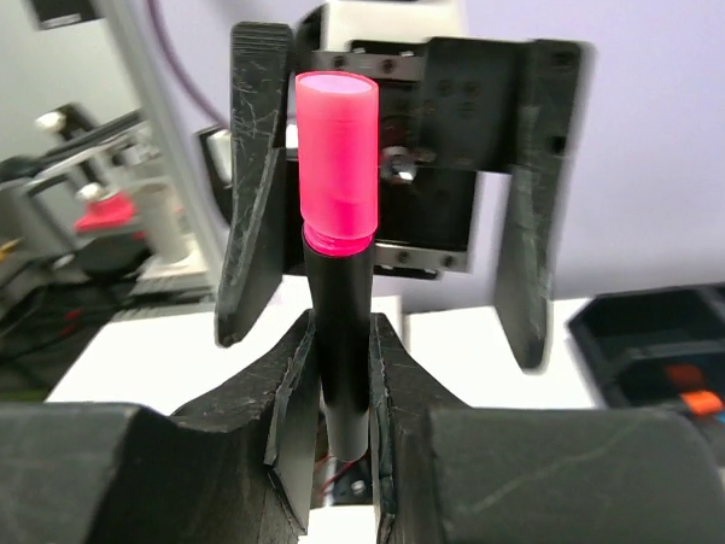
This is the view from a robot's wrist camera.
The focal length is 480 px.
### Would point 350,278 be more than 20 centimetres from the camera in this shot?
no

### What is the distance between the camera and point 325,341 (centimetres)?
Depth: 12.8 centimetres.

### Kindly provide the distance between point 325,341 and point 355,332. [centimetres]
It's about 0.9 centimetres.

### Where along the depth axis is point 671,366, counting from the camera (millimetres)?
Its depth is about 573 millimetres.

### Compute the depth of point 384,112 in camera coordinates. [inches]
7.9 inches from the camera.

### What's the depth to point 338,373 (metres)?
Point 338,373 sits about 0.134 metres away.

